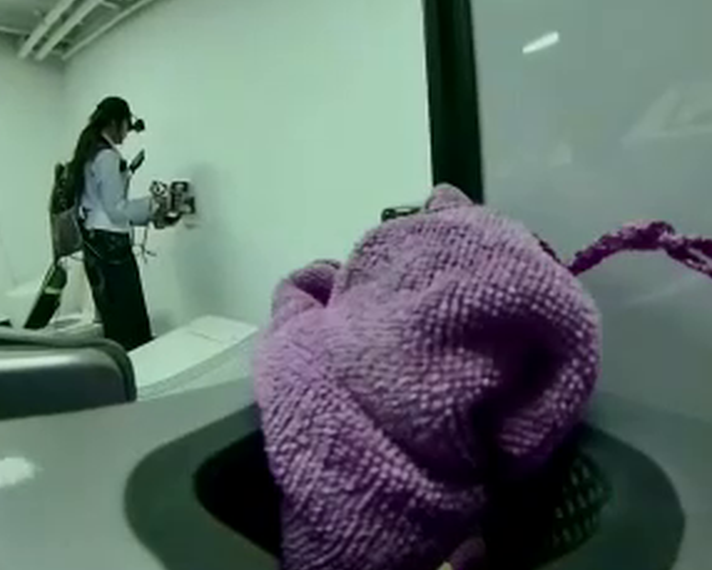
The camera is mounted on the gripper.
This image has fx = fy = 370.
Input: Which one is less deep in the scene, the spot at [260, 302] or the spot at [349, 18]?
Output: The spot at [349, 18], it seems.
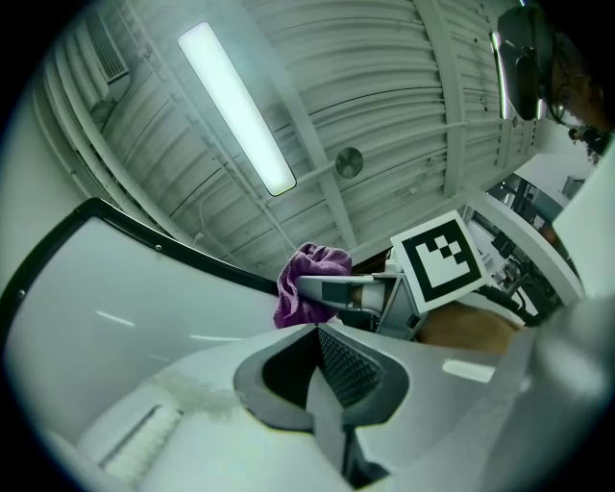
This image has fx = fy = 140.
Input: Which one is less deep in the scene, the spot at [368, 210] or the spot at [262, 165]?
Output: The spot at [262, 165], it seems.
